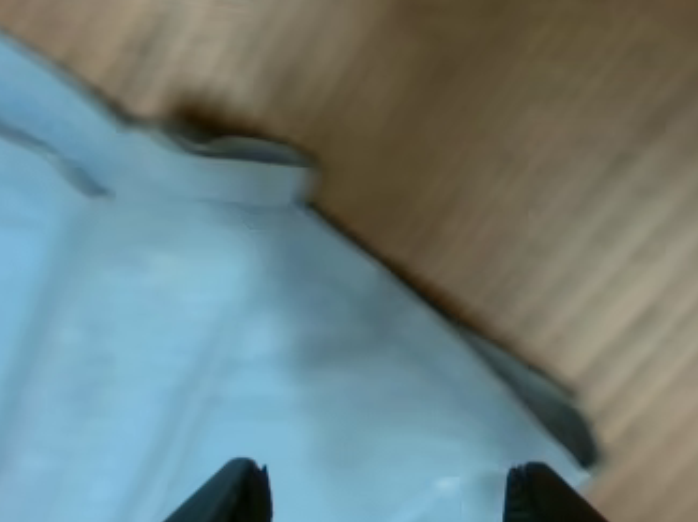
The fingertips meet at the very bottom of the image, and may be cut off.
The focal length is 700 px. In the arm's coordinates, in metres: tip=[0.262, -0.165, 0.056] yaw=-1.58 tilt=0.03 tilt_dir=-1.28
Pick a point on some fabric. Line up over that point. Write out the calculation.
Fabric: pixel (44, 310)
Spot straight below the gripper: (378, 282)
Gap right in the picture ≈ -0.075 m
Gap up in the picture ≈ -0.008 m
Picture right, in the arm's axes = (cos(yaw), sin(yaw)) = (cos(-1.58), sin(-1.58)) = (-0.009, -1.000)
Picture up, in the arm's axes = (-sin(yaw), cos(yaw)) = (1.000, -0.009)
Move = gap right * picture right + gap up * picture up = -0.075 * (-0.009, -1.000) + (-0.008) * (1.000, -0.009) = (-0.007, 0.075) m
New position = tip + move = (0.262, -0.165) + (-0.007, 0.075) = (0.255, -0.090) m
Distance to move = sqrt((-0.007)^2 + 0.075^2) = 0.075 m
Lined up to begin with (within 0.02 m)? 0.075 >= 0.02, so no
